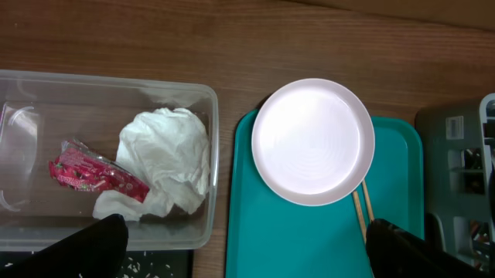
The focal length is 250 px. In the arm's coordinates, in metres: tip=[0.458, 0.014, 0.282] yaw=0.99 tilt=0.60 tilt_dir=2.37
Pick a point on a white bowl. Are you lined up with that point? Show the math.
White bowl: pixel (313, 133)
Where the gripper would land if lowered straight down: (222, 187)
Offset right in the image ≈ 0.137 m
Offset up in the image ≈ 0.083 m
Image right, in the arm's axes = (cos(yaw), sin(yaw)) = (cos(0.99), sin(0.99)) = (0.549, 0.836)
Image up, in the arm's axes = (-sin(yaw), cos(yaw)) = (-0.836, 0.549)
Move = offset right × image right + offset up × image up = 0.137 × (0.549, 0.836) + 0.083 × (-0.836, 0.549) = (0.006, 0.160) m
Goal = tip + move = (0.458, 0.014) + (0.006, 0.160) = (0.464, 0.174) m
Length of the move = √(0.006² + 0.160²) = 0.160 m
Lined up (within 0.02 m)? 0.160 ≥ 0.02, so no
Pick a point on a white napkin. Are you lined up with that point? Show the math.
White napkin: pixel (164, 146)
Where the gripper would land if lowered straight down: (222, 187)
Offset right in the image ≈ -0.083 m
Offset up in the image ≈ 0.058 m
Image right, in the arm's axes = (cos(yaw), sin(yaw)) = (cos(0.99), sin(0.99)) = (0.549, 0.836)
Image up, in the arm's axes = (-sin(yaw), cos(yaw)) = (-0.836, 0.549)
Move = offset right × image right + offset up × image up = -0.083 × (0.549, 0.836) + 0.058 × (-0.836, 0.549) = (-0.094, -0.038) m
Goal = tip + move = (0.458, 0.014) + (-0.094, -0.038) = (0.364, -0.024) m
Length of the move = √((-0.094)² + (-0.038)²) = 0.101 m
Lined up (within 0.02 m)? 0.101 ≥ 0.02, so no
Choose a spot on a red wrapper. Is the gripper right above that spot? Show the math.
Red wrapper: pixel (83, 171)
Where the gripper would land if lowered straight down: (222, 187)
Offset right in the image ≈ -0.184 m
Offset up in the image ≈ 0.022 m
Image right, in the arm's axes = (cos(yaw), sin(yaw)) = (cos(0.99), sin(0.99)) = (0.549, 0.836)
Image up, in the arm's axes = (-sin(yaw), cos(yaw)) = (-0.836, 0.549)
Move = offset right × image right + offset up × image up = -0.184 × (0.549, 0.836) + 0.022 × (-0.836, 0.549) = (-0.119, -0.142) m
Goal = tip + move = (0.458, 0.014) + (-0.119, -0.142) = (0.339, -0.128) m
Length of the move = √((-0.119)² + (-0.142)²) = 0.185 m
Lined up (within 0.02 m)? 0.185 ≥ 0.02, so no
